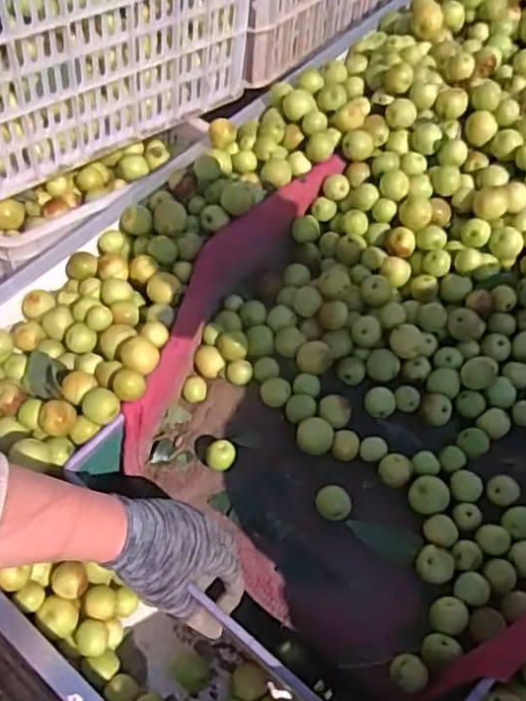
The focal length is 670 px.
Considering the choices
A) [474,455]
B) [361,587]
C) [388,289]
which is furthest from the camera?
[388,289]

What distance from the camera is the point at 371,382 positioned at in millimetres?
746

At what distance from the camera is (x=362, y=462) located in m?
0.688

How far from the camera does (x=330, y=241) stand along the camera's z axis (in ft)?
2.748

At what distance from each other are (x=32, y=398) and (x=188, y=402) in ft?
0.563

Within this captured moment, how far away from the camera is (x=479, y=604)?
0.596 m

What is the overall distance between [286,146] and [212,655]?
0.589 meters

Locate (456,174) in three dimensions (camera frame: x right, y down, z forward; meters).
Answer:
(0.227, -0.205, 0.831)

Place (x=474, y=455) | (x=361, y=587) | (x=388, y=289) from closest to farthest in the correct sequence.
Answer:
1. (x=361, y=587)
2. (x=474, y=455)
3. (x=388, y=289)

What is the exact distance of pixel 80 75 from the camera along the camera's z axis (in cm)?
77.6

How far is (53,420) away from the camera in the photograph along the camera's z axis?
613 millimetres

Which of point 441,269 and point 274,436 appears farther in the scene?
point 441,269

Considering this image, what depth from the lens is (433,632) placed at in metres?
0.586

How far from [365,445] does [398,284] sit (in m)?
0.210

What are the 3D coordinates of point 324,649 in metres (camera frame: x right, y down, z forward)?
(0.056, 0.279, 0.605)

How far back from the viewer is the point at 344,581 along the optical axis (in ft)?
2.068

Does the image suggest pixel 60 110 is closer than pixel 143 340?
No

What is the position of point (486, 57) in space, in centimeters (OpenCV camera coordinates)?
(29.7, -38.7, 95.6)

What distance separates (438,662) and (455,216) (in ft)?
1.676

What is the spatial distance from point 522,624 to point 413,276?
40.3cm

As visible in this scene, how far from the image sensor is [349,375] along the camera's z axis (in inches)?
29.28

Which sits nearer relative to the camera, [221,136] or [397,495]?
[397,495]

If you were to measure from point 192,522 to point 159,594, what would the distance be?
0.218 feet
